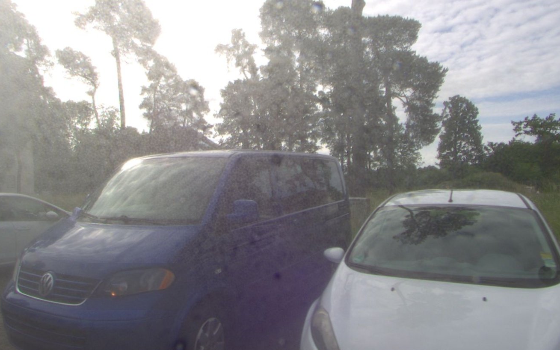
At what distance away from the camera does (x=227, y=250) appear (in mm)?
3442

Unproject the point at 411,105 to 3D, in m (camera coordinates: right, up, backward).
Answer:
(13.78, 6.95, -46.17)

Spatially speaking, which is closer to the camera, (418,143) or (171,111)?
(418,143)

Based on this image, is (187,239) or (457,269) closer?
(187,239)

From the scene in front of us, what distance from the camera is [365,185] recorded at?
15812 millimetres

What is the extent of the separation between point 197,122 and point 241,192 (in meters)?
57.3

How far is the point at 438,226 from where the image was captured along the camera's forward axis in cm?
487

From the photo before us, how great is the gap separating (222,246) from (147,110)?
64.3 metres

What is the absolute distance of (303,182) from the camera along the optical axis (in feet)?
16.6

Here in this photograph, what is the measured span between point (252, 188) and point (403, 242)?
1.67m

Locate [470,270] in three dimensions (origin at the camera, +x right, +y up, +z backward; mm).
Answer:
(2033, -991, -4662)

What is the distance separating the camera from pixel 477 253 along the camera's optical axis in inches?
159

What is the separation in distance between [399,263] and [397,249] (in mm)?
168

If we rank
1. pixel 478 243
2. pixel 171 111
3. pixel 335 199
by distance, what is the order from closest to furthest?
pixel 478 243 → pixel 335 199 → pixel 171 111

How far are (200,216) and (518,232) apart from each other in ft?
10.8

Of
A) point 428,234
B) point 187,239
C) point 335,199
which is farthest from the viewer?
point 335,199

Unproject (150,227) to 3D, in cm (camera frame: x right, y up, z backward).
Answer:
(-101, -39, -319)

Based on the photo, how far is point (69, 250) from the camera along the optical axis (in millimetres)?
3035

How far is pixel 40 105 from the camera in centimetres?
5903

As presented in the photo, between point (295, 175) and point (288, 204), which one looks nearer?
point (288, 204)

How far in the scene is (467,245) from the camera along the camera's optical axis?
4.67 metres

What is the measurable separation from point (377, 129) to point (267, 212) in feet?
168

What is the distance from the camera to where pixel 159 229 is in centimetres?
316
